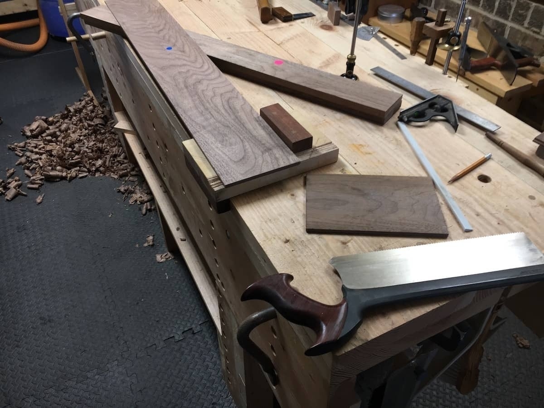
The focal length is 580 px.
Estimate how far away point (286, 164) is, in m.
0.827
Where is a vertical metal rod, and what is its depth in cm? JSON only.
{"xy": [463, 44], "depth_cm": 105.9}
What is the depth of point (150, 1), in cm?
127.0
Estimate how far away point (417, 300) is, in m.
0.698
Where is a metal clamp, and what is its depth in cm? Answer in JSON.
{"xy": [252, 344], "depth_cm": 81.2}
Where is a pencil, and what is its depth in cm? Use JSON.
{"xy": [470, 167], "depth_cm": 86.1}
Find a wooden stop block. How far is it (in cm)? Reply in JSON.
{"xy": [286, 128], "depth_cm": 86.9}
